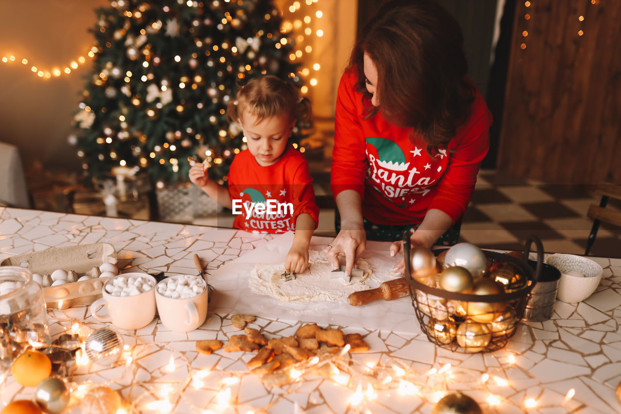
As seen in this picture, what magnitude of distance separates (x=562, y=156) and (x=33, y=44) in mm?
4600

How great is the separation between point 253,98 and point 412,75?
54 cm

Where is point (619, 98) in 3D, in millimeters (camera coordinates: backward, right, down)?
(-3559, 2438, -858)

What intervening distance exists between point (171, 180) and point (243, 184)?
5.23ft

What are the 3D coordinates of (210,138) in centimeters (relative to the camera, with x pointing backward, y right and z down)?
(-295, -66, -45)

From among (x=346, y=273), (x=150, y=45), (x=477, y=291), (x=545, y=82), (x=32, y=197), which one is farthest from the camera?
(x=545, y=82)

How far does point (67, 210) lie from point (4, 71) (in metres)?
1.45

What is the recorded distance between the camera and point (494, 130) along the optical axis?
4492 millimetres

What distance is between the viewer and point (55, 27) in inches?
146

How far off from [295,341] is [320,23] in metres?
4.14

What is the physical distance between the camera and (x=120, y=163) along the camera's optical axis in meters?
3.11

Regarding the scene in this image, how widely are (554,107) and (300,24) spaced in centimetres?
248

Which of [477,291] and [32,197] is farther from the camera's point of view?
[32,197]

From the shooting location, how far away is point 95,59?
3.01 meters

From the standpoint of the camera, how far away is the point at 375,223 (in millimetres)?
1632

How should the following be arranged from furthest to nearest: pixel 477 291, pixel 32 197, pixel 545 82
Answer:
pixel 545 82, pixel 32 197, pixel 477 291

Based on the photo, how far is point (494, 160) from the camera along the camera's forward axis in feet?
15.0

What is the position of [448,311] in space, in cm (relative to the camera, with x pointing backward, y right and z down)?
(-80, 25, 19)

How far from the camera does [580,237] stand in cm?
323

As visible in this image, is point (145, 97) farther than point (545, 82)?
No

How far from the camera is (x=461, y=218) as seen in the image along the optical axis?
160cm

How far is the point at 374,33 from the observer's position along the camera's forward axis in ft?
3.52

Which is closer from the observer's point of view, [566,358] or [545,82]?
[566,358]
